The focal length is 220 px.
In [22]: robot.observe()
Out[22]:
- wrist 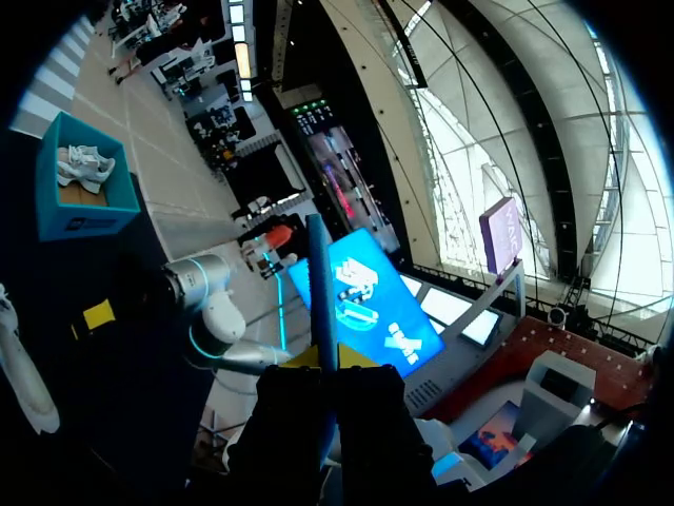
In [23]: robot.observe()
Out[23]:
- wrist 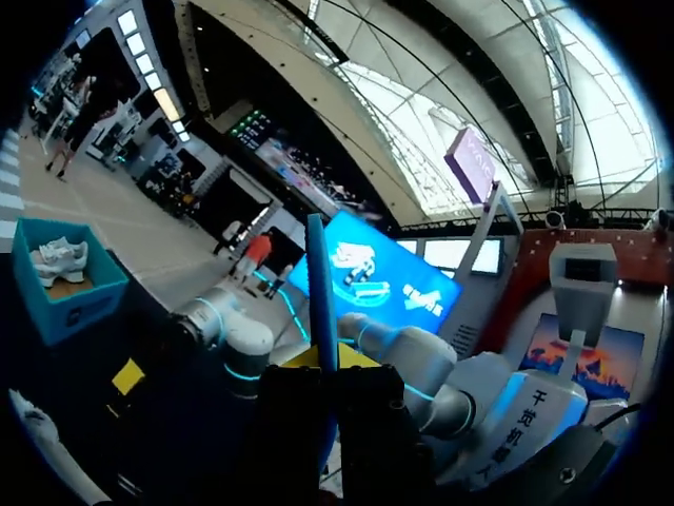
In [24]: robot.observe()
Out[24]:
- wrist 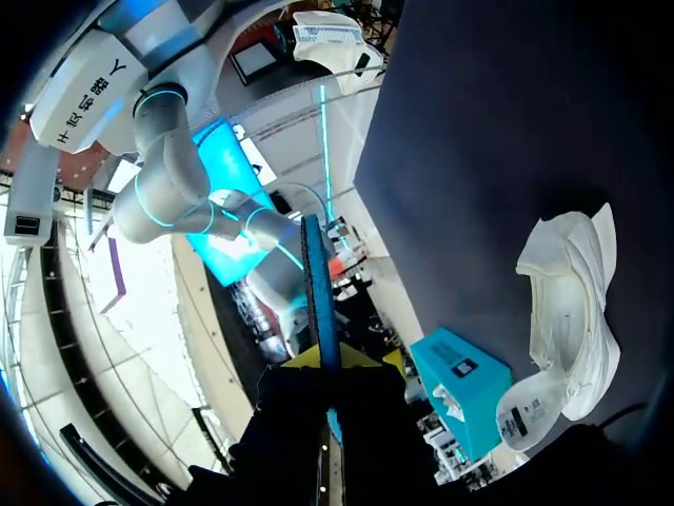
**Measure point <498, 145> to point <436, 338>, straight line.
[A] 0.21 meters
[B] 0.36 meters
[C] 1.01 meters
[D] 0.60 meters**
D

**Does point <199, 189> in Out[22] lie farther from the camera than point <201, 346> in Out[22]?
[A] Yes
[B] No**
A

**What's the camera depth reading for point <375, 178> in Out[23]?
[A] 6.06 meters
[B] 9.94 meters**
A

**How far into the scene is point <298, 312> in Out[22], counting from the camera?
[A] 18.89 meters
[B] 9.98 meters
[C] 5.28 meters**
C

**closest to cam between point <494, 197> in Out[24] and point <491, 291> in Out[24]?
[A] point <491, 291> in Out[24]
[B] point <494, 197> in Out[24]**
B

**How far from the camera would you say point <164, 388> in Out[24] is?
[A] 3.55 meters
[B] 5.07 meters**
A

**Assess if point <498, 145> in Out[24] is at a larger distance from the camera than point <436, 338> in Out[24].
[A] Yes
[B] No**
B

